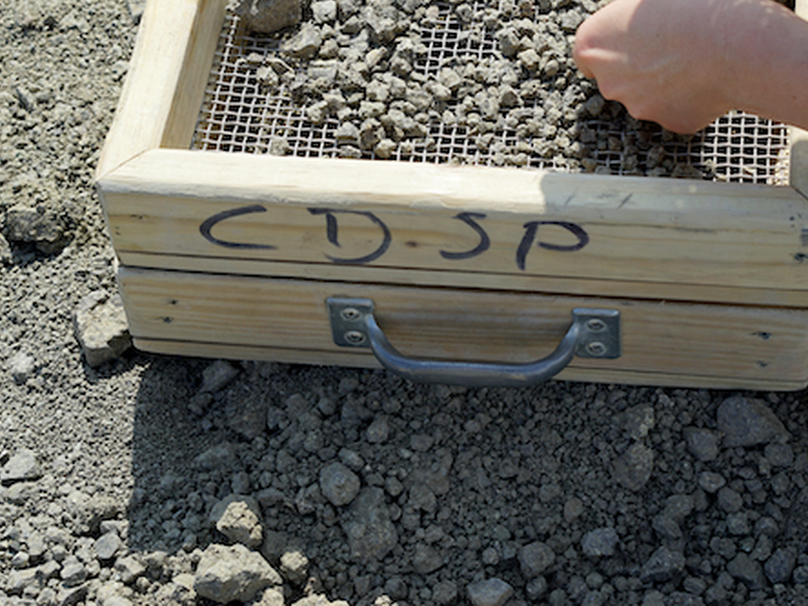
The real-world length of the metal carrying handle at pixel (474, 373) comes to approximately 14.7cm.
